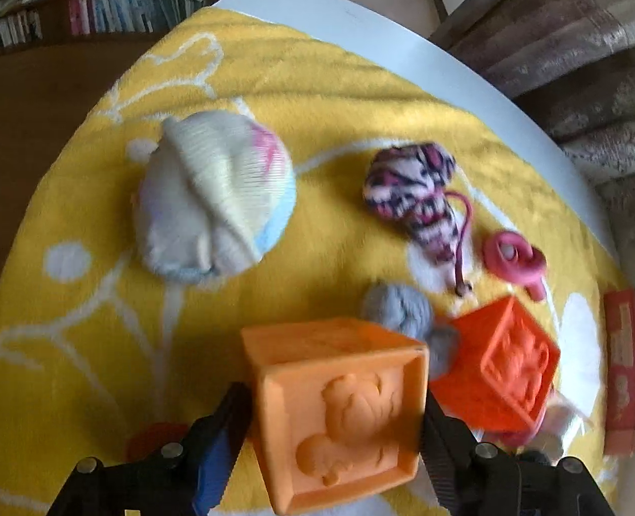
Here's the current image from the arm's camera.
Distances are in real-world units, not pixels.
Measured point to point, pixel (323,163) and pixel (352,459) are 156 mm apart.
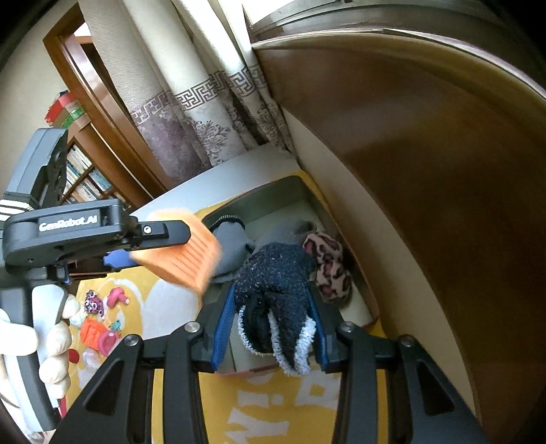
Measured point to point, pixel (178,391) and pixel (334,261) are 199 mm apart.
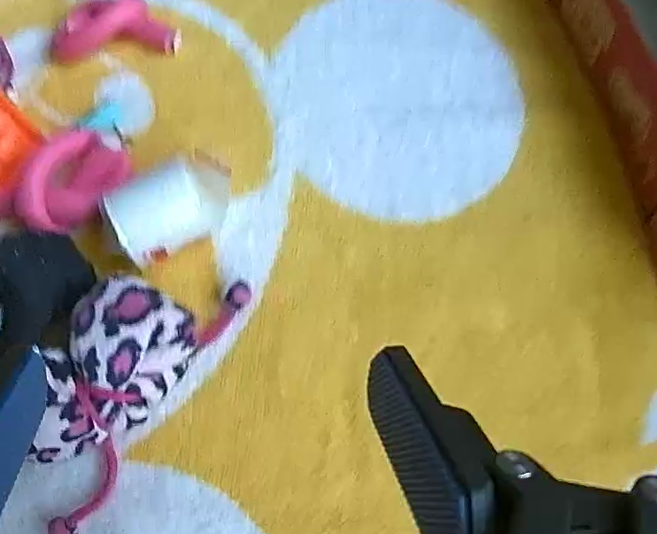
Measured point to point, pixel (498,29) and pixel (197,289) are 222 mm apart.
